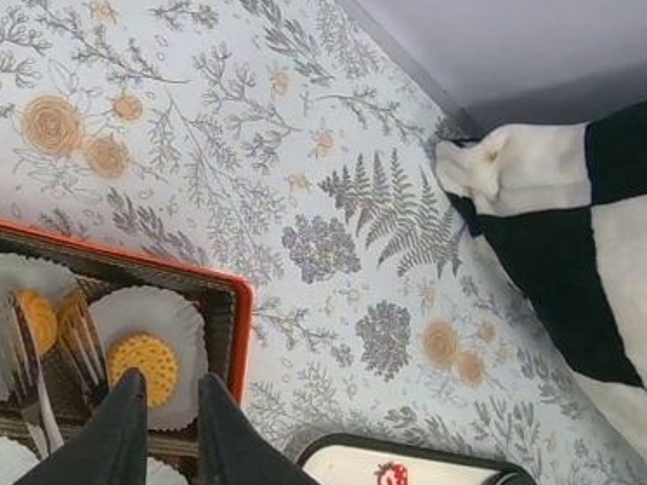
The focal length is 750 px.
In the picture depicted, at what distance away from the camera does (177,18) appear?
20.88 inches

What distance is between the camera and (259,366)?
0.53 metres

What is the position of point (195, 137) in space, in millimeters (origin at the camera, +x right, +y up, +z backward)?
(-92, 74, -524)

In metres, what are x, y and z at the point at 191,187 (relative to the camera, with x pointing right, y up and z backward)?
(-0.093, 0.038, -0.516)

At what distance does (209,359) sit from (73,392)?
9.2 centimetres

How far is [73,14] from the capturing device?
0.48 meters

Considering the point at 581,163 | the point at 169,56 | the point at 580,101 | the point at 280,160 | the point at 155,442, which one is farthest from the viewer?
the point at 580,101

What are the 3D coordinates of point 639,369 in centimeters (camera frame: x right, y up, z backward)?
(23.2, -9.7, -60.4)

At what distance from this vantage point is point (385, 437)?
590 mm

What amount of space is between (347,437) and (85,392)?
0.21 meters

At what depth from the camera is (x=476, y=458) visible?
0.63m

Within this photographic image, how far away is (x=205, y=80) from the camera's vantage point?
53.7 centimetres

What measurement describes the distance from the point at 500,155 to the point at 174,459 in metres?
0.36

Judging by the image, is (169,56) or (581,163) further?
(581,163)

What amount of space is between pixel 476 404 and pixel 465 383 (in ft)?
0.07

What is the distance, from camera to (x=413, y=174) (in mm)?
651

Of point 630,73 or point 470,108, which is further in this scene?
point 470,108

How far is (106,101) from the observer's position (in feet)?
1.59

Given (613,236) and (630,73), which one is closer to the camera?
(613,236)

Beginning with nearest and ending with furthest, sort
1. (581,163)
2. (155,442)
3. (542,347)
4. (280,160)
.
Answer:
(155,442) < (280,160) < (581,163) < (542,347)

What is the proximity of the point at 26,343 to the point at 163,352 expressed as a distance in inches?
3.59

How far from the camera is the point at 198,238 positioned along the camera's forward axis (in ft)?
1.68

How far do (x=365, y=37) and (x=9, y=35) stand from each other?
0.30 meters
